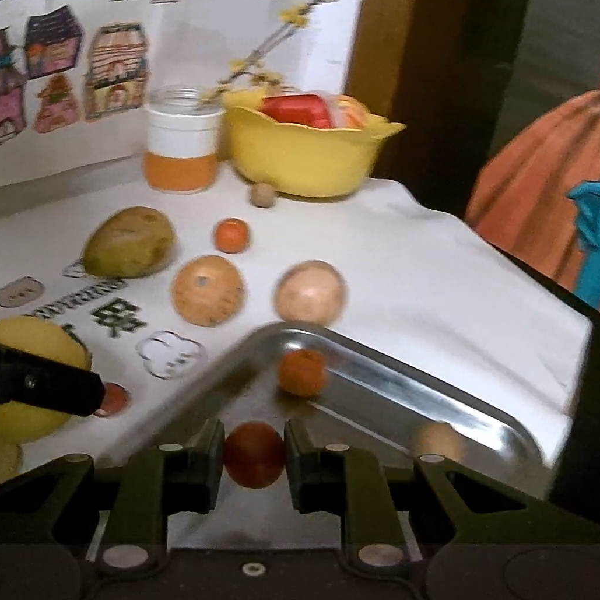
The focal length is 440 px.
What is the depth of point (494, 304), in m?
0.38
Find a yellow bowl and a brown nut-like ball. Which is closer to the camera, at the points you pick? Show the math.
Yellow bowl: at (305, 161), depth ~ 42.7 cm
Brown nut-like ball: at (253, 451), depth ~ 13.0 cm
Depths: 13.0 < 42.7
Closer: brown nut-like ball
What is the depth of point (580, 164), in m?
0.52
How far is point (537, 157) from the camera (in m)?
0.57
